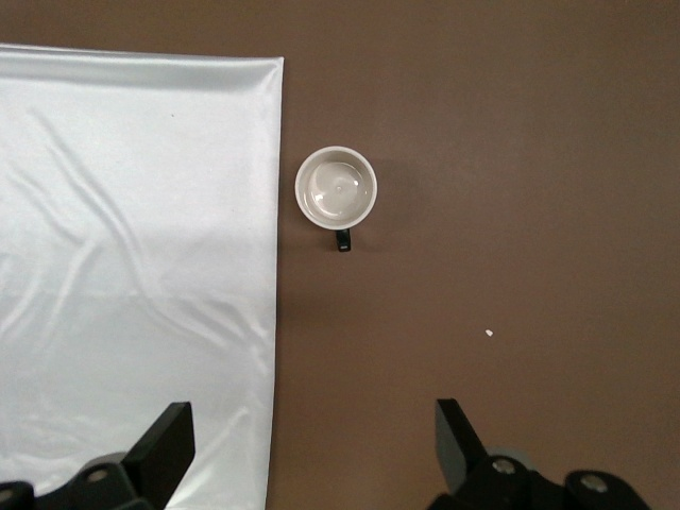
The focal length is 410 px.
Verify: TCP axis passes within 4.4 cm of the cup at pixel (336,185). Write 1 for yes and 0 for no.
0
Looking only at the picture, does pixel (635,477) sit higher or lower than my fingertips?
lower
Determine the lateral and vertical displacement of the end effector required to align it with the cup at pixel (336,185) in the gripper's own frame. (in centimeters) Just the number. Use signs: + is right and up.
0.6, 11.0
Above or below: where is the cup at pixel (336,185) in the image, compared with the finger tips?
above
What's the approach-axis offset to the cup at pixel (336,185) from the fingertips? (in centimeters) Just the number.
40.7
